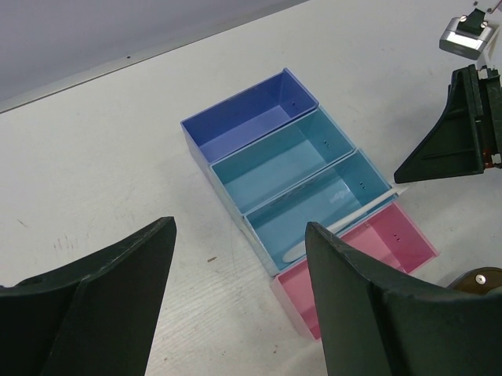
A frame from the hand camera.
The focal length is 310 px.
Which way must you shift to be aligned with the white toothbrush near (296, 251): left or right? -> Right.
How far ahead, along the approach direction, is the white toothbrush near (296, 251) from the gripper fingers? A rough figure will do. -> 11 centimetres.
